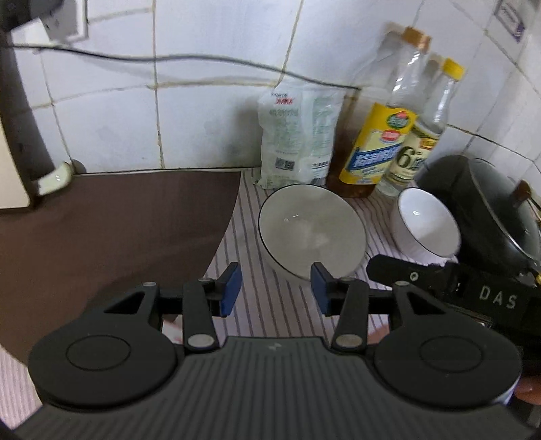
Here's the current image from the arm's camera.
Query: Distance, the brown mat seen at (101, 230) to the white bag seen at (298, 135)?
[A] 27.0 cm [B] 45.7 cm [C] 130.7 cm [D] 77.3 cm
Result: A
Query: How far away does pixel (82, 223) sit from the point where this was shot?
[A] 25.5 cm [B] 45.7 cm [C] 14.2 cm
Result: A
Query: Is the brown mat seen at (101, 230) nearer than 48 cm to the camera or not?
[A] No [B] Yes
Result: B
